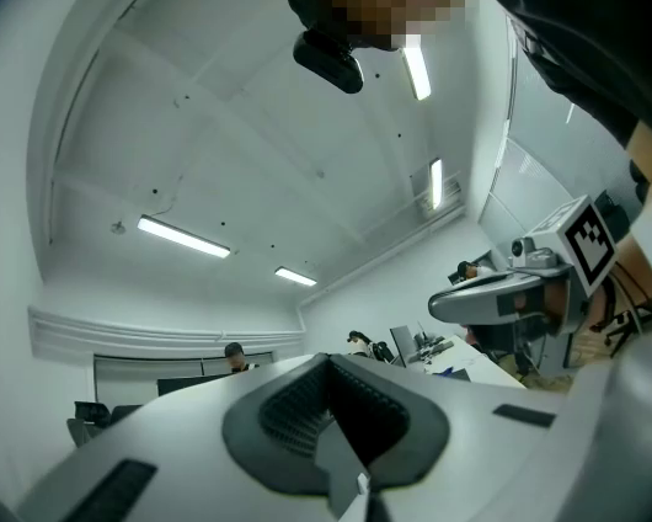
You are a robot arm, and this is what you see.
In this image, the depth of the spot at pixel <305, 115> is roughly 1.9 m.
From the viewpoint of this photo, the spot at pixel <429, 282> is 3.7 m away.
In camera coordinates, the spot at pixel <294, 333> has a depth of 4.1 m.
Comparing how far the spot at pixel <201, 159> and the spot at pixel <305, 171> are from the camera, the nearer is the spot at pixel <201, 159>.
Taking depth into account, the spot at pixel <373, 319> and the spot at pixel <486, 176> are 3.5 m apart.
